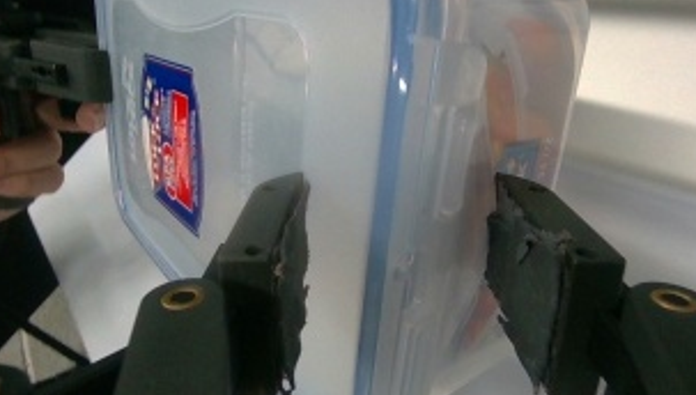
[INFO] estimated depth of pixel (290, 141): 0.12 m
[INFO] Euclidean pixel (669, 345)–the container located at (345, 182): 0.06 m
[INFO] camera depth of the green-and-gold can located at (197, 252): not visible
